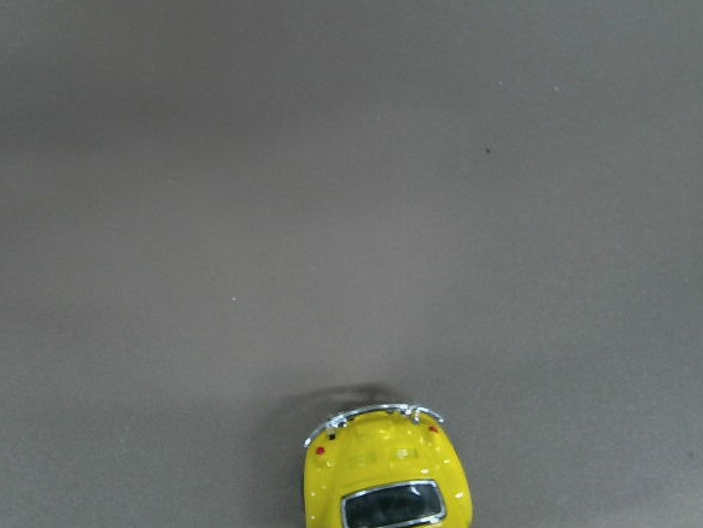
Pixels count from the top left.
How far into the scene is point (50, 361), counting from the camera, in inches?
That's 6.9 in.
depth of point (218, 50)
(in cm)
Maybe 19.6 cm.
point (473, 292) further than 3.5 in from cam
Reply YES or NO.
YES
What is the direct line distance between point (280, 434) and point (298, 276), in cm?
Just about 5.1 cm.
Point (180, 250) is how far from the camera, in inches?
Looks like 7.2 in.
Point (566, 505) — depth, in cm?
I'd say 17.4 cm.
